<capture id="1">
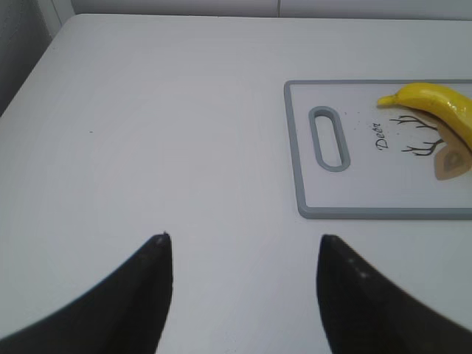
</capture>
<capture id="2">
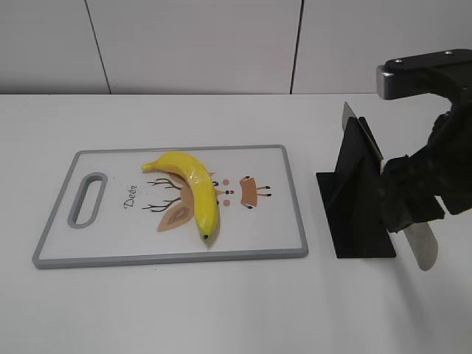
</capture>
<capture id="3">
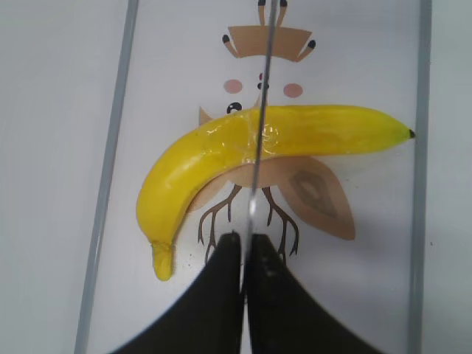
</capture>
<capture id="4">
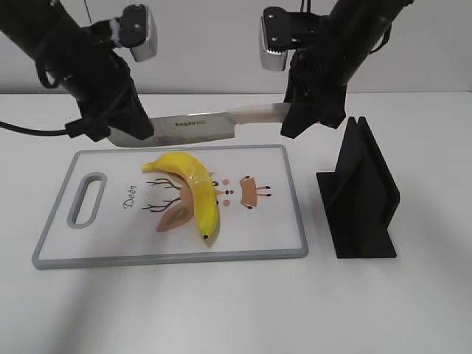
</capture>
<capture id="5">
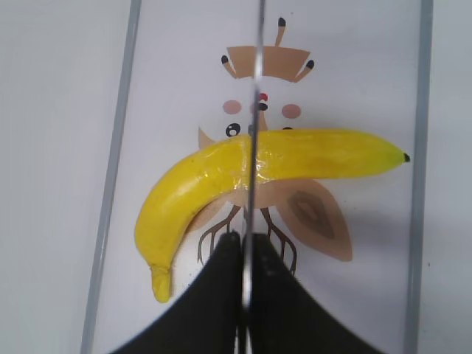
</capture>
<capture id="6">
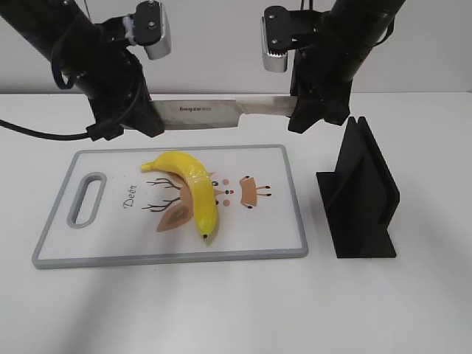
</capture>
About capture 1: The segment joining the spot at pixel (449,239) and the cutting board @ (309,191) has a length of 14.6 cm.
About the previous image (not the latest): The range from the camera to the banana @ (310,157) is 22.3 cm.
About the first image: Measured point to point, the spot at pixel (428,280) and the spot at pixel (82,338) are 35.3 cm apart.
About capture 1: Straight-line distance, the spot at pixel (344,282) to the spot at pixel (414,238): 30.5 cm.
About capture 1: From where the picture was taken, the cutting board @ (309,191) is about 40.3 cm away.
